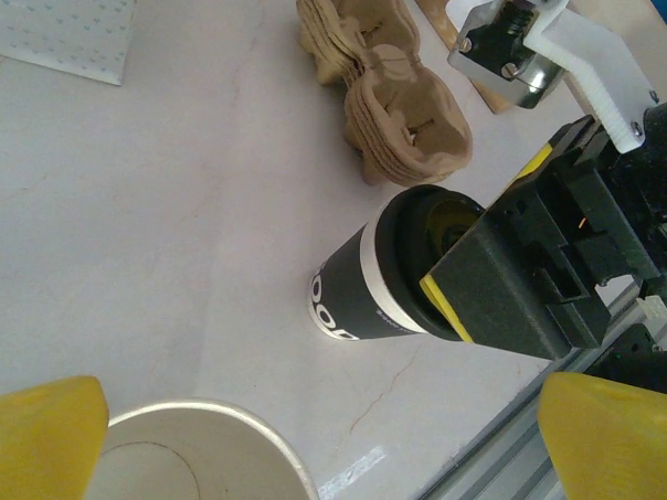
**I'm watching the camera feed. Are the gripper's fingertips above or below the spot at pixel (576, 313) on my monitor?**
below

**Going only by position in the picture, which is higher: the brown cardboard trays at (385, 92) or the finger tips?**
the brown cardboard trays at (385, 92)

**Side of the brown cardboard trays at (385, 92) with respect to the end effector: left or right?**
right

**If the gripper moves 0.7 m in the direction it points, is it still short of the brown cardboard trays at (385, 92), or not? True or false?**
false

